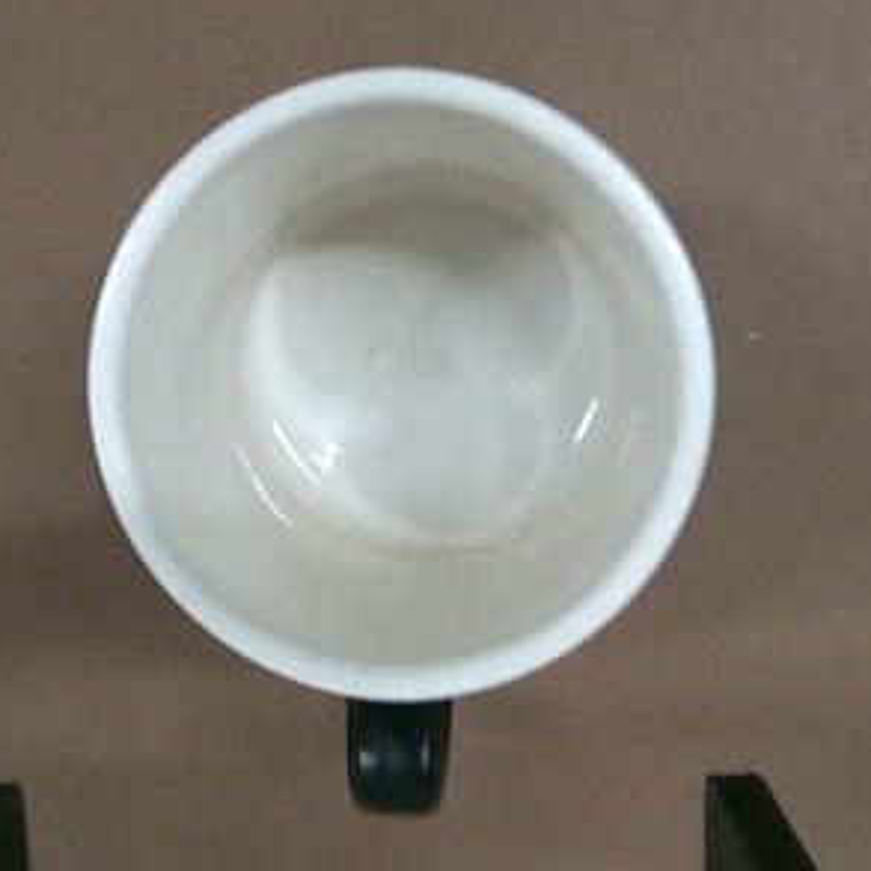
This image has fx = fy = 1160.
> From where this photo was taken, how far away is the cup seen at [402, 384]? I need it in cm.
Approx. 24.3 centimetres.
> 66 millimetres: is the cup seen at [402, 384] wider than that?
Yep.
